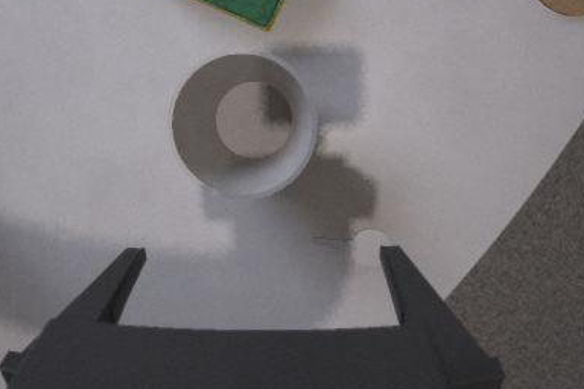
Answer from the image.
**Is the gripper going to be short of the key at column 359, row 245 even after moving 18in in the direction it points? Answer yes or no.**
No.

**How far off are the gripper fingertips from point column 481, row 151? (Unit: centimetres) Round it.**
26cm.

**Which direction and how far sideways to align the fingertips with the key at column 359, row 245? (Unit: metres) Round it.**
Right 0.06m.

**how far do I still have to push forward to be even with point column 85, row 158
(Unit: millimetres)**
210mm.

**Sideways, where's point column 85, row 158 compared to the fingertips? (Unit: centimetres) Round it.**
Left 15cm.

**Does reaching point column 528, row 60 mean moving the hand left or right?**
Right.

